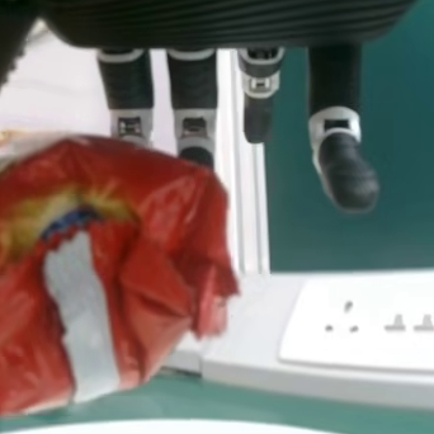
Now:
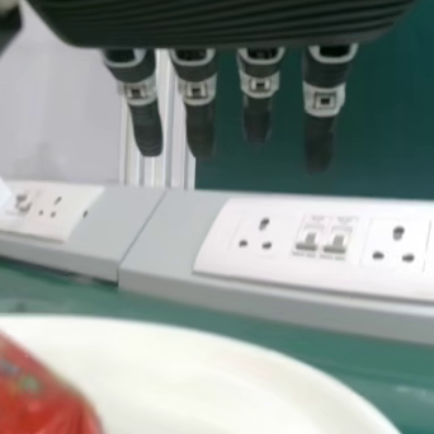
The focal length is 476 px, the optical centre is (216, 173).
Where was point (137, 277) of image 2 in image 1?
[222, 368]
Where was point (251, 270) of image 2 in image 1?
[341, 356]
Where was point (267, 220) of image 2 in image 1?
[350, 303]
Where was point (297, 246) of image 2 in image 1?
[385, 328]
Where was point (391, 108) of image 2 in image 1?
out of view
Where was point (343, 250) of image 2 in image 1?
[433, 328]
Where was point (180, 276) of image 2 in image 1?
[267, 364]
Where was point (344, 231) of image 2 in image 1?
[432, 309]
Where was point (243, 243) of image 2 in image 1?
[328, 328]
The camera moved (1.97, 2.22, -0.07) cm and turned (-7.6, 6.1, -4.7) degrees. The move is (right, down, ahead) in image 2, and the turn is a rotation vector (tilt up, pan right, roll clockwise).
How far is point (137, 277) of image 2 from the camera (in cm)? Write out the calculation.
Same point in image 1: (222, 368)
Lens distortion: too large to triangulate
Estimated depth: about 42.0 cm
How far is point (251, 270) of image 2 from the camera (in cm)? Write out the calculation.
Same point in image 1: (341, 356)
Lens distortion: too large to triangulate
Estimated depth: about 37.0 cm
